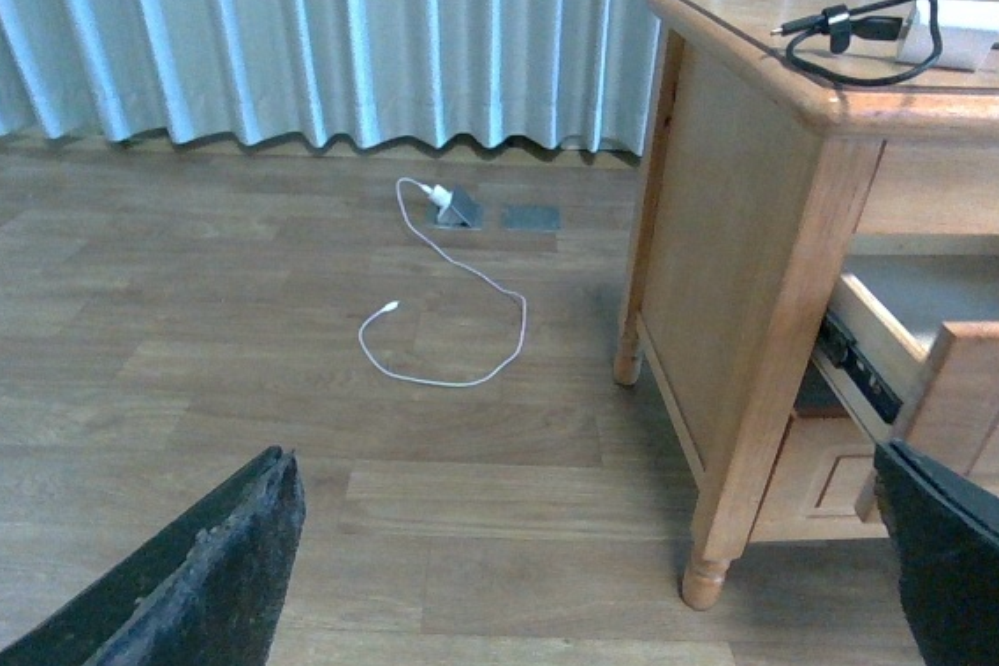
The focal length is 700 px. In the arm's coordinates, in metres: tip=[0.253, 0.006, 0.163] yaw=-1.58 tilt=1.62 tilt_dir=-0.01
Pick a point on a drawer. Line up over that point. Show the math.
Drawer: pixel (975, 371)
Spot straight below the gripper: below the picture
Gap right in the picture ≈ 0.242 m
Gap up in the picture ≈ 0.239 m
Picture right, in the arm's axes = (cos(yaw), sin(yaw)) = (cos(-1.58), sin(-1.58)) = (-0.009, -1.000)
Picture up, in the arm's axes = (-sin(yaw), cos(yaw)) = (1.000, -0.009)
Move = gap right × picture right + gap up × picture up = 0.242 × (-0.009, -1.000) + 0.239 × (1.000, -0.009) = (0.237, -0.244) m
New position = tip + move = (0.253, 0.006) + (0.237, -0.244) = (0.490, -0.238) m
Distance to move = √(0.237² + (-0.244)²) = 0.340 m
Lined up already (within 0.02 m)? 0.340 ≥ 0.02, so no
